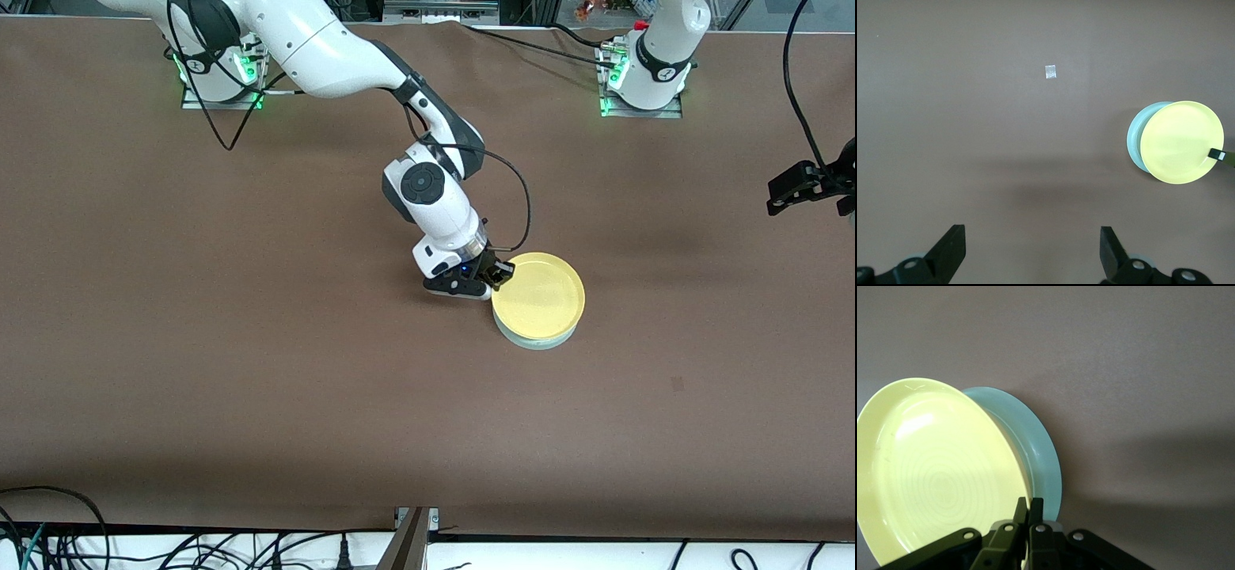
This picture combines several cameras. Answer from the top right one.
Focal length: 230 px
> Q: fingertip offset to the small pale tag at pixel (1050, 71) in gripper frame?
right 1.6 cm, up 20.1 cm, forward 39.4 cm
